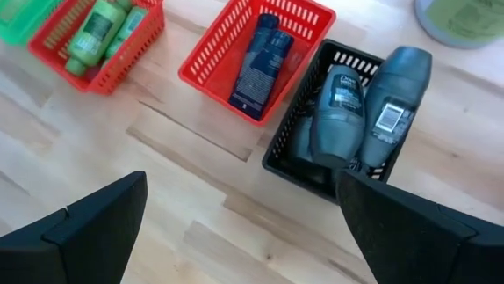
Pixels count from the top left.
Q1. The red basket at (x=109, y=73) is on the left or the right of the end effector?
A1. left

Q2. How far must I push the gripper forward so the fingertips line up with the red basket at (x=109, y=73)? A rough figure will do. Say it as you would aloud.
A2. twenty-five centimetres

